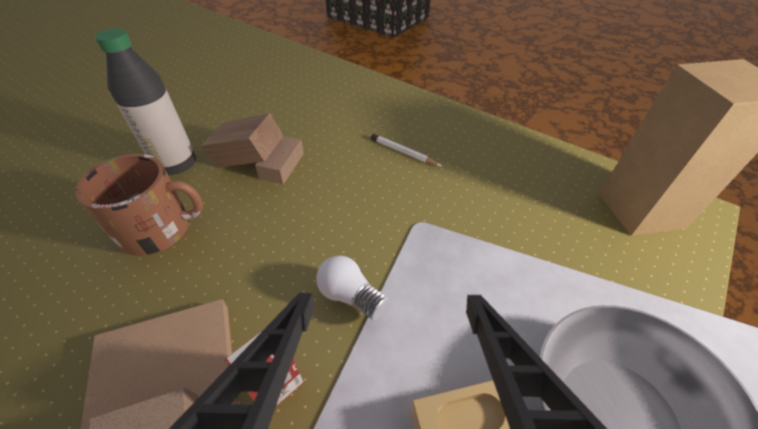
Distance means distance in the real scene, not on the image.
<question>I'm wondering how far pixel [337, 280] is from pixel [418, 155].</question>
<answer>0.247 m</answer>
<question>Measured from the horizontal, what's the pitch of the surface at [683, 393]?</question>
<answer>39 deg</answer>
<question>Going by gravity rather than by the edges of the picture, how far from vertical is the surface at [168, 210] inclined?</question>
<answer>1 deg</answer>
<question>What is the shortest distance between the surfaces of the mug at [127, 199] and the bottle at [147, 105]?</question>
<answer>0.054 m</answer>
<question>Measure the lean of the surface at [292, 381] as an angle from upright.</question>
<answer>0 deg</answer>
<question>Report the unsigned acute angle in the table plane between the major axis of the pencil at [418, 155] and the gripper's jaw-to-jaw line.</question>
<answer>33 deg</answer>
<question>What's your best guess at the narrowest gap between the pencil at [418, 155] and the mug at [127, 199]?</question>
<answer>0.251 m</answer>
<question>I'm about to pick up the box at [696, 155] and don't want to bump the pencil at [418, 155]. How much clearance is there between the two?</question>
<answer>0.205 m</answer>
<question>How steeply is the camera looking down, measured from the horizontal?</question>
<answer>48 deg</answer>
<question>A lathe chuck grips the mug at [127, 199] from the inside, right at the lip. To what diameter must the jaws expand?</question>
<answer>0.074 m</answer>
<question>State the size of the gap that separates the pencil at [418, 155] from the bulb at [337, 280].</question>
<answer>0.207 m</answer>
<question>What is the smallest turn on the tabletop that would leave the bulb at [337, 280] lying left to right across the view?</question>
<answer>39 deg</answer>
